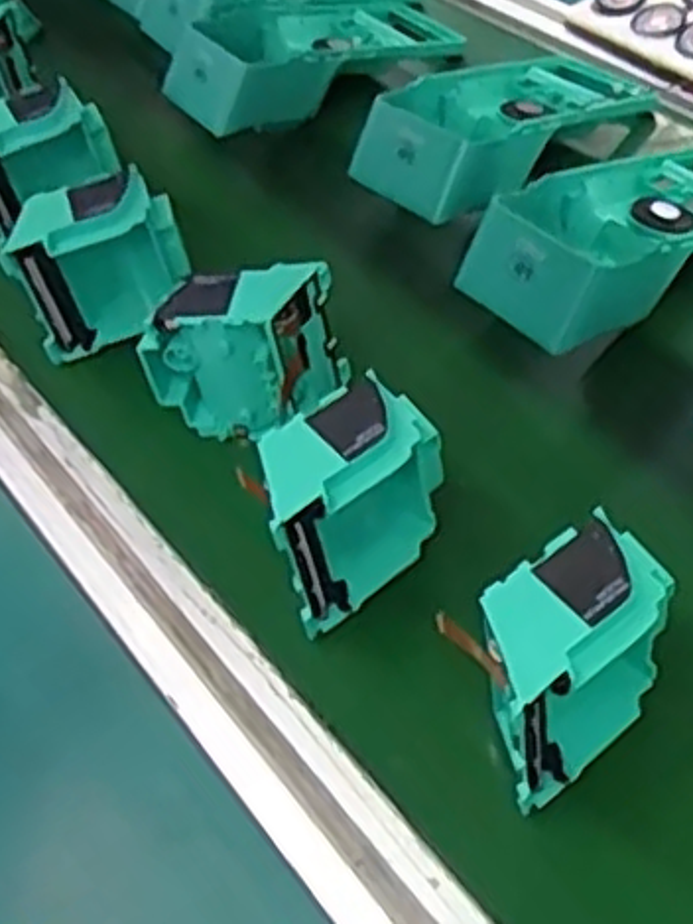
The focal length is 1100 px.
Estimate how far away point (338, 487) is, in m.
0.41
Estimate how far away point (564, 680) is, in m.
0.35
